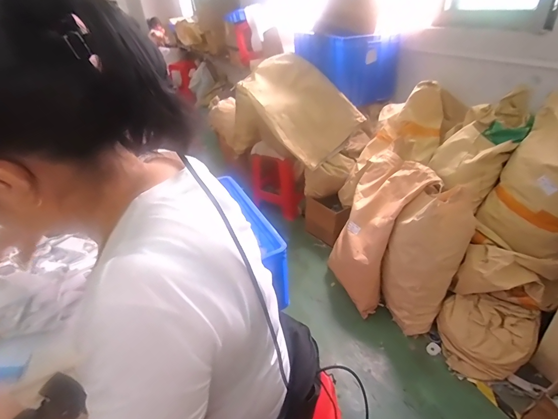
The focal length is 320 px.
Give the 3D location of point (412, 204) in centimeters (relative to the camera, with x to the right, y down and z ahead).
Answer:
(53.9, -2.0, 125.3)

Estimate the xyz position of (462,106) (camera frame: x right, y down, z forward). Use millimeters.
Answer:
(901, -504, 1495)

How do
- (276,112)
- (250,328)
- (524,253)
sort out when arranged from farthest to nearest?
1. (276,112)
2. (524,253)
3. (250,328)

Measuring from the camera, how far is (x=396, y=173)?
4.711ft

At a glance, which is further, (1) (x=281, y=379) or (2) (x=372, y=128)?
(2) (x=372, y=128)

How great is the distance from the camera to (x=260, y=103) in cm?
167.9

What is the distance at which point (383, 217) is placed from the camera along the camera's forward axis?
1316 mm

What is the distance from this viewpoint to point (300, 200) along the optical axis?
200.1cm

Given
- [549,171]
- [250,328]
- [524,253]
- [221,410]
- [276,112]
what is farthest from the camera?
[276,112]

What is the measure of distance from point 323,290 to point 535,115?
3.750 ft

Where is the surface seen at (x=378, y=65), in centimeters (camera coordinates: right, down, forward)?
(54.0, -77.8, 169.8)

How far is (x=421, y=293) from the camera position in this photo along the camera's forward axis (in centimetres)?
127.1

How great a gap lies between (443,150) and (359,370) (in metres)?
0.949

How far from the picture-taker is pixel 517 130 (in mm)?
1175

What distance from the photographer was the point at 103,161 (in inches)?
13.83

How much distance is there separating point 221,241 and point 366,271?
3.562ft

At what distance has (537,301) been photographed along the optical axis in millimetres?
1096

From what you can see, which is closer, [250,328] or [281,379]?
[250,328]

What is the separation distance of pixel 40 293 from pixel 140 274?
19.20 inches

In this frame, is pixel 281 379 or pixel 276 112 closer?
pixel 281 379

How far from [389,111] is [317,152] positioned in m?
0.439

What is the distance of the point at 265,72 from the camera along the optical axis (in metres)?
1.757

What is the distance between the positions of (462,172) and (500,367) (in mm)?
749
